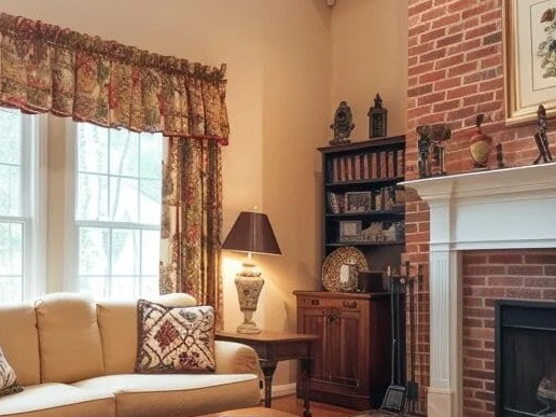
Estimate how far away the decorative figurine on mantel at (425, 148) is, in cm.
423.0
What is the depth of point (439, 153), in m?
4.188
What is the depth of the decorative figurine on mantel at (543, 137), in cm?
367.6
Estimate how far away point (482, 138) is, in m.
3.931
